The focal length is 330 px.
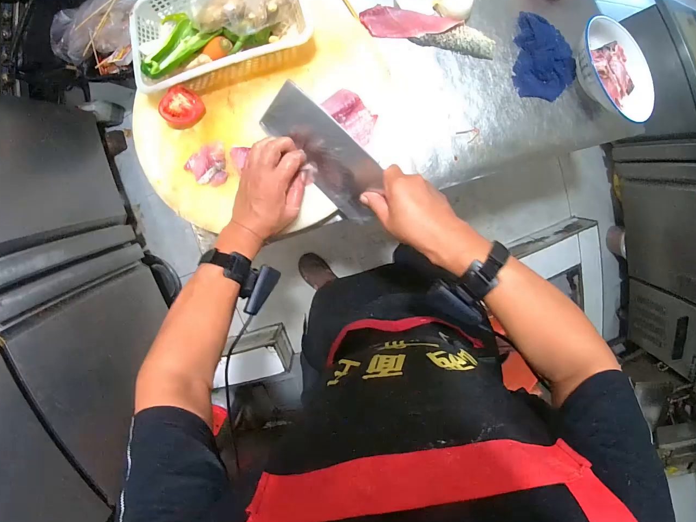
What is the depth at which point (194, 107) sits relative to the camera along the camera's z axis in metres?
0.417

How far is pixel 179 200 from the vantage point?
18.34 inches

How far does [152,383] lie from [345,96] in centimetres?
43.3

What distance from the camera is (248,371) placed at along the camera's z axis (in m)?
1.208

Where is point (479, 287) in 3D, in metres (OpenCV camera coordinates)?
(0.140, 0.027, 0.333)

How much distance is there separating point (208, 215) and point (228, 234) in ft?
0.255

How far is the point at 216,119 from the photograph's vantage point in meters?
0.443

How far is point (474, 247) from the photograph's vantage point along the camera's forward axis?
337 millimetres

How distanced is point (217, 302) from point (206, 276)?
0.042m

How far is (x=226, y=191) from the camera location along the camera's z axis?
0.463 metres

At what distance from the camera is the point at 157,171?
1.492ft

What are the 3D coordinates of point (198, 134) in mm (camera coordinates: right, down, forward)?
(-224, -195, 446)

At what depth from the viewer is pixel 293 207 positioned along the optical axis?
44.1 cm

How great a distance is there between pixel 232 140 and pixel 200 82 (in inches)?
4.57

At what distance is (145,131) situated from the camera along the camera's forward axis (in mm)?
438

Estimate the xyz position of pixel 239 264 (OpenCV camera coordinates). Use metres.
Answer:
(-0.134, 0.004, 0.396)
